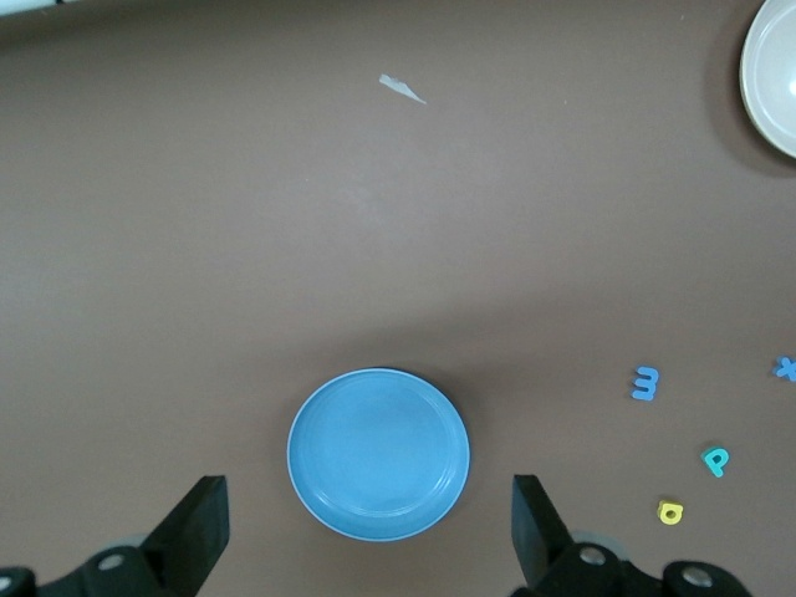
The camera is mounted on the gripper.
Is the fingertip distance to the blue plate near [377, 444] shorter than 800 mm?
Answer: yes
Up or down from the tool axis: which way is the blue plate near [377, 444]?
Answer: down
